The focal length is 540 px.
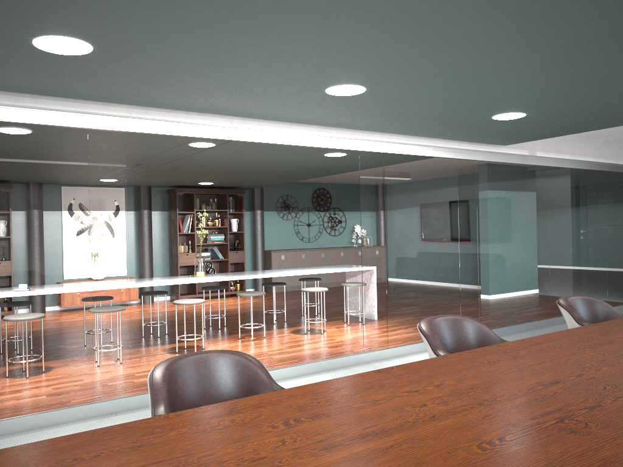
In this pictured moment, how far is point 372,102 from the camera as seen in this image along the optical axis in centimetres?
362

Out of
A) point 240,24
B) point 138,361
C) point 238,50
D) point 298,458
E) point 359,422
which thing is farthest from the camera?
point 138,361

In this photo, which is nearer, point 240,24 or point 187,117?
point 240,24

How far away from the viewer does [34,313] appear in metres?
3.33

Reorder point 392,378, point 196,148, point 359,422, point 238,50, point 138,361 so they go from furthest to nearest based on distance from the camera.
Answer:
point 196,148 → point 138,361 → point 238,50 → point 392,378 → point 359,422

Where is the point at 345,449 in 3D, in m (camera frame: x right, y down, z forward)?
(0.07, 0.46, 1.15)

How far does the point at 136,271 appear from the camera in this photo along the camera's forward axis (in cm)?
945

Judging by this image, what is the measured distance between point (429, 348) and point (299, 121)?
2.40m

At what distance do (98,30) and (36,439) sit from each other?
2.34m

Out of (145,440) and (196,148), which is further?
(196,148)

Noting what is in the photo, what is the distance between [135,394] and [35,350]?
28.2 inches

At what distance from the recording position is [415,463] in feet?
3.53

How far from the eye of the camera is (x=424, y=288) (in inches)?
204

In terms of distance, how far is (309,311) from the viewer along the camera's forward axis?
798cm

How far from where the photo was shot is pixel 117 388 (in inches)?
142

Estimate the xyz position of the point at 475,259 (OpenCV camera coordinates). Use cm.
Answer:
(170, 27, 560)

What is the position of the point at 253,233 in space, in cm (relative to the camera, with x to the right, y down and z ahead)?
(-114, -1, 1058)

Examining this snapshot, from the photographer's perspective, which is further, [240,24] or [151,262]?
[151,262]

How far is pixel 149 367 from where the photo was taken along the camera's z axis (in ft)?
15.7

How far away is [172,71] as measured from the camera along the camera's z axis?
2.83 m

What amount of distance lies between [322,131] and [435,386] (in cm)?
312

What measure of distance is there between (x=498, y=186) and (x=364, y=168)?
72.9 inches

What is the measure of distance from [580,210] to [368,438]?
21.0ft
